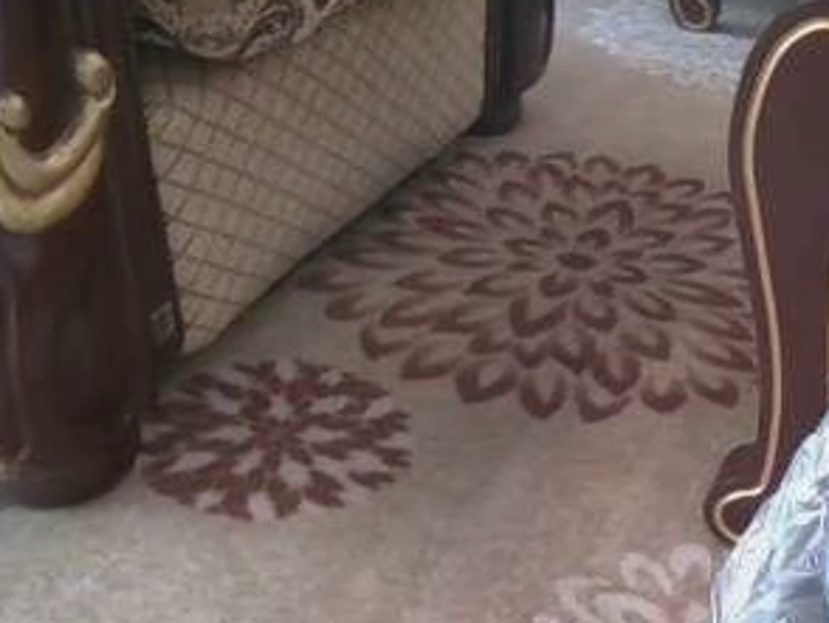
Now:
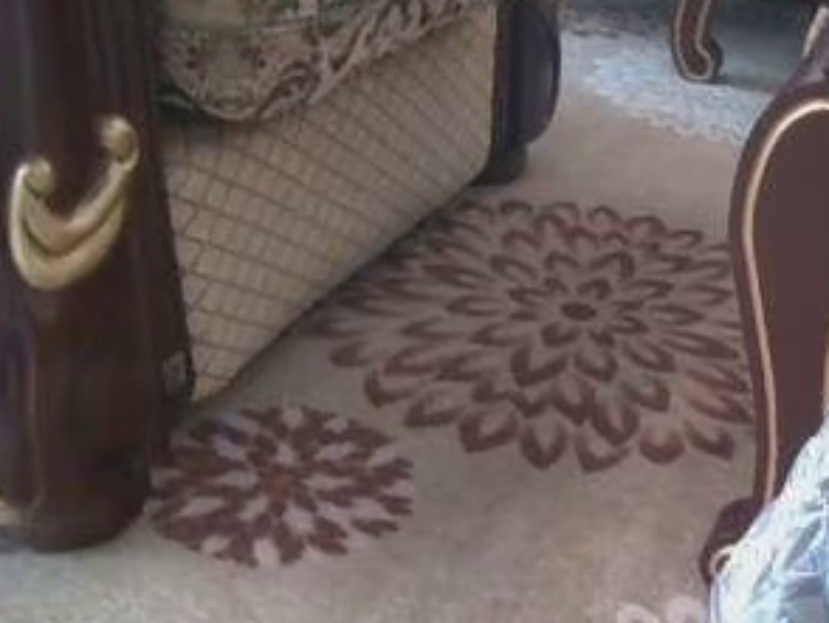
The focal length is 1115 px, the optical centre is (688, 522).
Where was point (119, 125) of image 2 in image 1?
[94, 60]
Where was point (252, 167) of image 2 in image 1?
[236, 110]
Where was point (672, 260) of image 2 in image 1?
[672, 209]
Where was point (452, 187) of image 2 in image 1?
[446, 136]
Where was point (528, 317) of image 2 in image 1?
[526, 267]
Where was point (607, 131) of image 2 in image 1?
[604, 80]
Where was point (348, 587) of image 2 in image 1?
[345, 540]
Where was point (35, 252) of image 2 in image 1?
[10, 193]
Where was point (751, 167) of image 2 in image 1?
[749, 96]
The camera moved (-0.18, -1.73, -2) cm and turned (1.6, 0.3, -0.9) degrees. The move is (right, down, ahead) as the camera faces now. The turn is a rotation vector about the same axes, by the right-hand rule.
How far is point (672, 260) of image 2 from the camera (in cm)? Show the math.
Match in image 1: (672, 209)
Lens distortion: small
Corrected for the turn = (672, 209) rotated by (-1.6, -0.3, 0.9) degrees = (671, 242)
Parallax in y = 242 − 260 = -18 px
Pixels from centre = 242 − 522 = -280 px
Depth = (focal length × move down − pixels from centre × move ahead) / parallax = (1115 × (-1.73) − (-280) × (-2)) / (-18) = (-1928.95 − 560) / (-18) = -2488.95 / (-18) = 138.3 cm
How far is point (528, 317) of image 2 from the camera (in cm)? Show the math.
Match in image 1: (526, 267)
Lens distortion: small
Corrected for the turn = (526, 267) rotated by (-1.6, -0.3, 0.9) degrees = (525, 297)
Parallax in y = 297 − 317 = -20 px
Pixels from centre = 297 − 522 = -225 px
Depth = (focal length × move down − pixels from centre × move ahead) / parallax = (1115 × (-1.73) − (-225) × (-2)) / (-20) = (-1928.95 − 450) / (-20) = -2378.95 / (-20) = 118.9 cm
